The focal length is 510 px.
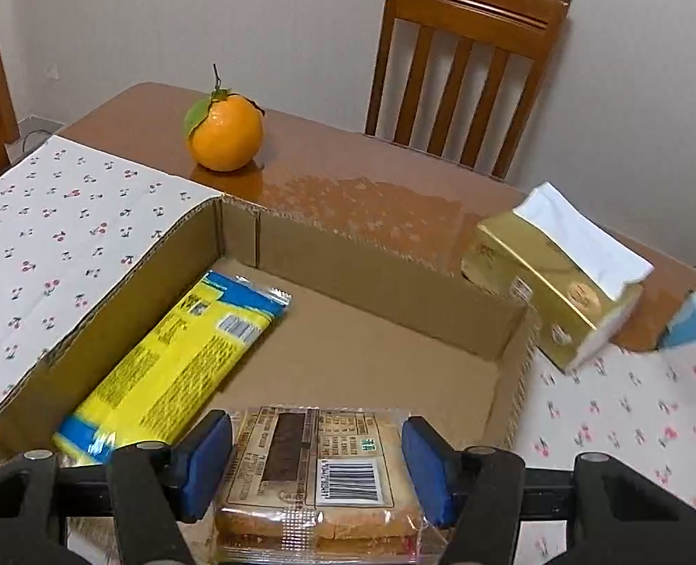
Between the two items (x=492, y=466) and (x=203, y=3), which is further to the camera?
(x=203, y=3)

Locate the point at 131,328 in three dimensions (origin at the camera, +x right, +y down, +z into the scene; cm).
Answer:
(-14.5, 3.0, 32.3)

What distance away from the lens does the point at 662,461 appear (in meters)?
0.34

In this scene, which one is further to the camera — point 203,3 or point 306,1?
point 203,3

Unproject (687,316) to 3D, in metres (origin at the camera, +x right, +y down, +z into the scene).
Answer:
(0.294, 0.026, 0.376)

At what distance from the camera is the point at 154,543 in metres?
0.06

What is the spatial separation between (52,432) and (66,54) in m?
1.78

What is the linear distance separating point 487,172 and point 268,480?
1170mm

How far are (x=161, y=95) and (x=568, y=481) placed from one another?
67.7cm

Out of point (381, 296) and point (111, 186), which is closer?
point (381, 296)

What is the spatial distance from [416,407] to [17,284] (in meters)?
0.34

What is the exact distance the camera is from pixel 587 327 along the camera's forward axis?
0.35m

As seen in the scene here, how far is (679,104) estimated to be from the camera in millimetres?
935

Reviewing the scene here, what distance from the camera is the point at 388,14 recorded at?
3.340 feet

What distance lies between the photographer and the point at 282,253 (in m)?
0.39

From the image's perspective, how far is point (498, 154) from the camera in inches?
44.18

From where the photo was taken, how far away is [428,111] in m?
1.16

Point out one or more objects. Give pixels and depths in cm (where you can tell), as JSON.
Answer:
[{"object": "clear-wrapped biscuit pack", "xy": [318, 478]}, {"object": "yellow-blue packet", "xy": [170, 371], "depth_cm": 31.0}]
